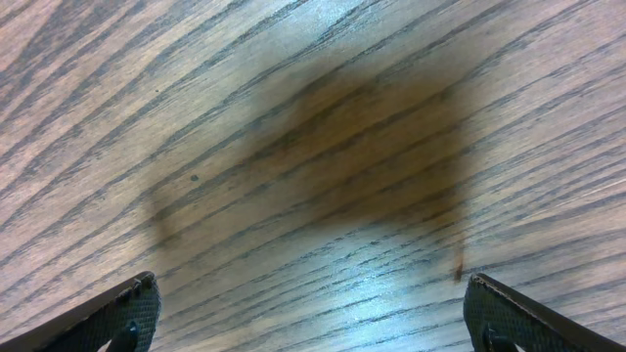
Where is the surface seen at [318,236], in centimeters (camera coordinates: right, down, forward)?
(0.3, 2.0, 10.3)

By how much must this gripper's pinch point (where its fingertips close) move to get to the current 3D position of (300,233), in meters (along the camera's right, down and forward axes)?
(-0.003, -0.016, 0.009)

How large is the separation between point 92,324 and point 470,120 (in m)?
0.105

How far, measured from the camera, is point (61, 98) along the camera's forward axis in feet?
0.321

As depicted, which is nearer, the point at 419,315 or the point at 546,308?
the point at 546,308

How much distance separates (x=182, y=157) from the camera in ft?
0.327

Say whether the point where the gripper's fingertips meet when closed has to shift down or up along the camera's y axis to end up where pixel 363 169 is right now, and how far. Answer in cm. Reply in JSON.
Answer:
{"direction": "up", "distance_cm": 3.6}

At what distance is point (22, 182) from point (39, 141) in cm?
1.8

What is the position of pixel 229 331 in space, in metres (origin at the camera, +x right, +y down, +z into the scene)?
(-0.030, 0.059, 0.118)

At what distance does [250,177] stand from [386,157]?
0.138 ft

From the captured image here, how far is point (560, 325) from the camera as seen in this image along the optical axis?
0.063m

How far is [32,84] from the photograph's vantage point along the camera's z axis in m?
0.098

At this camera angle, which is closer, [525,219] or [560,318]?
[560,318]

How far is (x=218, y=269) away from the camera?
11.0cm

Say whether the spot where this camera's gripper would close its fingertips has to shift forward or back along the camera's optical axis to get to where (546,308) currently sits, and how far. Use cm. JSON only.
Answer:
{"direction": "back", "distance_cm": 2.5}

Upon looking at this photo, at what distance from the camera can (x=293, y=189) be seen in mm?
99

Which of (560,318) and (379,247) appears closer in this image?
(560,318)

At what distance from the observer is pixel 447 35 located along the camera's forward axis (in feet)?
0.272

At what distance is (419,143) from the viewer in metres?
0.092

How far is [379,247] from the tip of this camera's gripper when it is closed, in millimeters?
26

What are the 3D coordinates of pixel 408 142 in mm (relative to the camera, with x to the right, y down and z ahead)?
(28, -9, 92)

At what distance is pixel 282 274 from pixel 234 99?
0.196 feet

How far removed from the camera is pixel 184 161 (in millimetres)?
100

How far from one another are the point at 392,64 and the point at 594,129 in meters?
0.058

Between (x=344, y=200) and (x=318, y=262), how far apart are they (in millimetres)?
24
